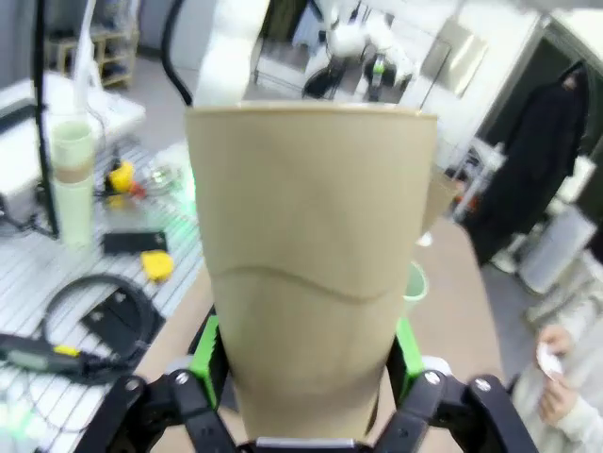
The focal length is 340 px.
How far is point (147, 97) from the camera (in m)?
2.901
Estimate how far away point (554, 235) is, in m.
2.474
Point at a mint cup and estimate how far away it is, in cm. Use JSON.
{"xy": [417, 285], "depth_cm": 43.1}
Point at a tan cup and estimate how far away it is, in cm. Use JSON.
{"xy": [313, 188], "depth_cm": 7.2}
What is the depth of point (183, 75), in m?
3.664
